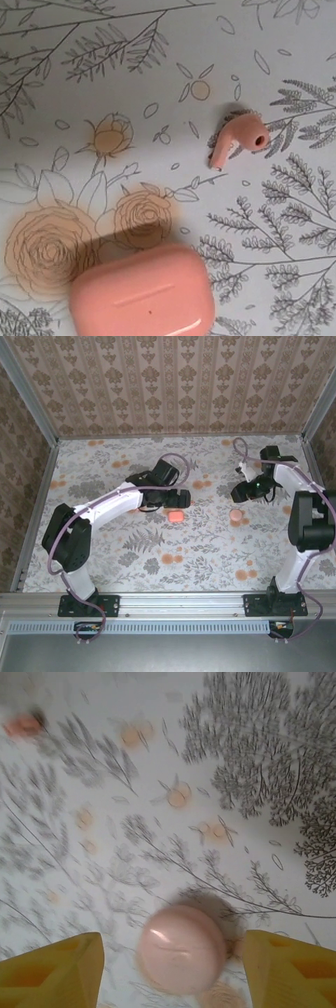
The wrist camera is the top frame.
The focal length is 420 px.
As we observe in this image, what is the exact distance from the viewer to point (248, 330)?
200 millimetres

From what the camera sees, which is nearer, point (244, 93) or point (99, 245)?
point (99, 245)

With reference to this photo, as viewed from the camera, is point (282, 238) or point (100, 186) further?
point (282, 238)

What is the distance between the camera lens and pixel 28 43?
181 millimetres

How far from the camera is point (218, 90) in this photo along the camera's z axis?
0.662 ft

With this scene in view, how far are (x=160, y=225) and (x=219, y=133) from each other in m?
0.051

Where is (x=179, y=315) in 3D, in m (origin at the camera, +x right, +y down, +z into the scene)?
(0.004, 0.061, 0.171)

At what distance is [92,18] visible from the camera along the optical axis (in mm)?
188

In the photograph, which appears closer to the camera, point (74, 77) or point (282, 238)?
point (74, 77)

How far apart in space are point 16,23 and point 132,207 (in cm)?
9.2

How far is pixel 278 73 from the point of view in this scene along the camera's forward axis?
0.690ft

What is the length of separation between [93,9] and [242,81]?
0.248ft

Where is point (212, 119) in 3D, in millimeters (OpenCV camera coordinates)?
(21, -23, 200)

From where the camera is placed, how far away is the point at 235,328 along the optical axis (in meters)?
0.198

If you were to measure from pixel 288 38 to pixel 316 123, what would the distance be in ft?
0.145

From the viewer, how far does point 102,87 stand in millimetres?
188

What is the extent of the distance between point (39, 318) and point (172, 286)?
0.059 meters

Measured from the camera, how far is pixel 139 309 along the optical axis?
16.6cm

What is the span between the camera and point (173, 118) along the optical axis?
195 millimetres

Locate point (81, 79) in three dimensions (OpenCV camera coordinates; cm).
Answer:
(-3.7, -3.8, 18.6)
